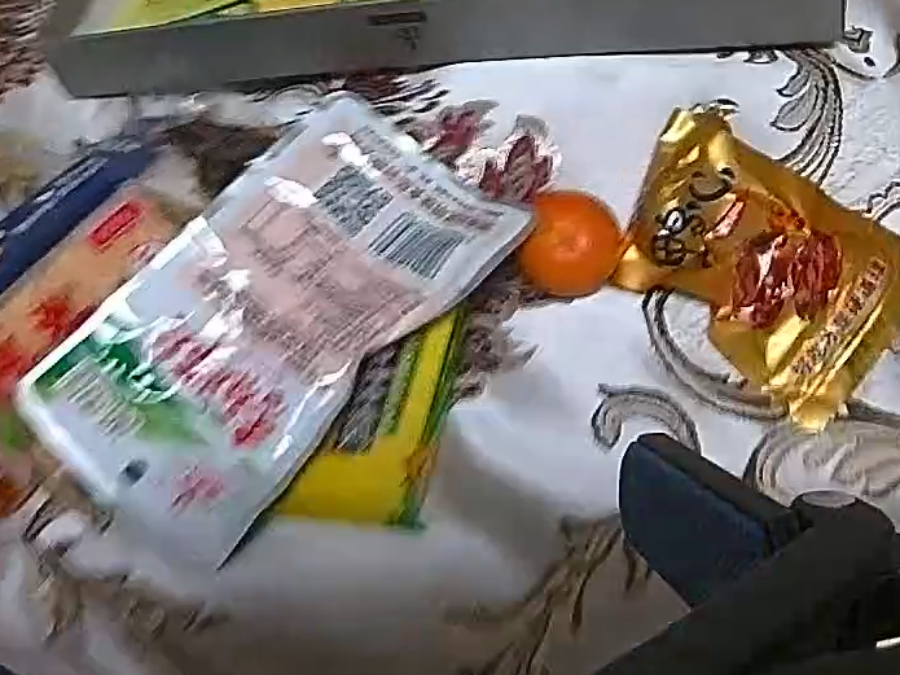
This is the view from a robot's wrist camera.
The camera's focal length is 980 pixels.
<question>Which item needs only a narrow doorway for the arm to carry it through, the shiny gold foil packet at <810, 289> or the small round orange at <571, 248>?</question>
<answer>The small round orange</answer>
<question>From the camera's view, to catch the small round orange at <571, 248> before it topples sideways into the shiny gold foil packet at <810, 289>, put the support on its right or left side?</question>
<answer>Right</answer>
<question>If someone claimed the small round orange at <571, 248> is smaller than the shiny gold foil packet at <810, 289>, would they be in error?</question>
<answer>No</answer>
